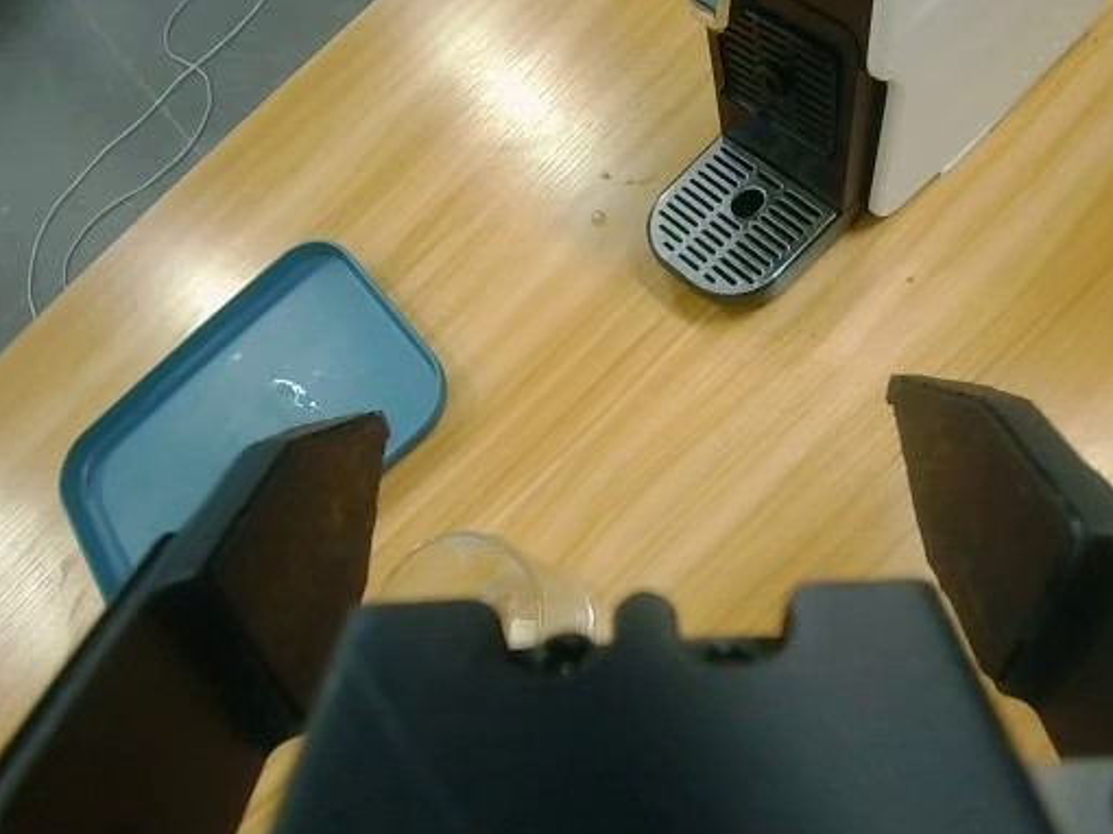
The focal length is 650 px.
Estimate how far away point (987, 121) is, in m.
0.337
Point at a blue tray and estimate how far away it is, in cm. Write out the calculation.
Position in the image: (308, 346)
Opposite edges: (90, 565), (395, 311)
Size in pixels = sqrt((395 - 90)**2 + (565 - 311)**2) = 397 px
Real size ~ 24.1 cm
Depth = focal length * real size / size in pixels = 650 * 24.1 / 397 = 39.5 cm
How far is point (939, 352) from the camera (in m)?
0.321
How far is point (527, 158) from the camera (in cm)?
41.3
